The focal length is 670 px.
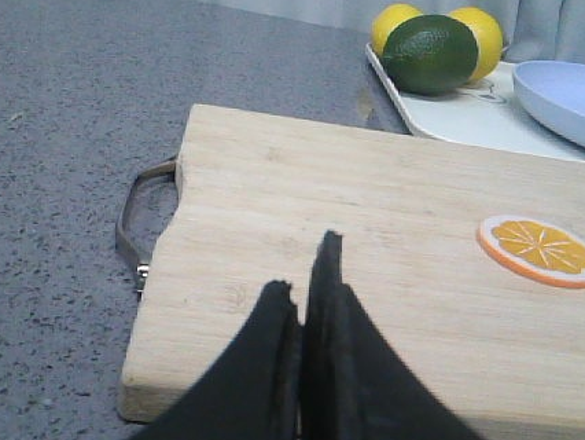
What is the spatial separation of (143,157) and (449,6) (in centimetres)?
51.5

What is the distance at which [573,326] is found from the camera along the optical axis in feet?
0.858

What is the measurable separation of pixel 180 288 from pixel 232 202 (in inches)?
2.77

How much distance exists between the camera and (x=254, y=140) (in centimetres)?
36.6

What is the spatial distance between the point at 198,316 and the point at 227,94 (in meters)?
0.279

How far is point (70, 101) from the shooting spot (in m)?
0.410

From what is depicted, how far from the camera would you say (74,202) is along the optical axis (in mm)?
304

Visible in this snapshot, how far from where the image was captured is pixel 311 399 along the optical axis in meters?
0.102

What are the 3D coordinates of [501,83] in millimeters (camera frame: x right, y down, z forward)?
(205, -134, 648)

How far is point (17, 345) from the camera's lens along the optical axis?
220mm

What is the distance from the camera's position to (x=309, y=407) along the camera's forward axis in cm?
10.1

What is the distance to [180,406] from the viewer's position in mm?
75

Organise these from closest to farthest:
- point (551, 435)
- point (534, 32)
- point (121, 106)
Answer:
1. point (551, 435)
2. point (121, 106)
3. point (534, 32)

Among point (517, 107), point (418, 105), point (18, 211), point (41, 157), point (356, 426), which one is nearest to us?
point (356, 426)

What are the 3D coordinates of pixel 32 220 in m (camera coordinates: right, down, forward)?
(-0.108, 0.000, 0.286)

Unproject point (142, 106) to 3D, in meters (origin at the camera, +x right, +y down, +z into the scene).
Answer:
(-0.095, -0.072, 0.425)

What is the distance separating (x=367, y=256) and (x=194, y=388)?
20.4cm

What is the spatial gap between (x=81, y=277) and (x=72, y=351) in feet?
0.136

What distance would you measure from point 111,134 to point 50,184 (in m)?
0.071

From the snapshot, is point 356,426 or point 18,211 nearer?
point 356,426

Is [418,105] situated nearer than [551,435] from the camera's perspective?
No

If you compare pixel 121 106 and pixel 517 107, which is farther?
pixel 517 107

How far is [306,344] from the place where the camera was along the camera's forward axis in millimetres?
114
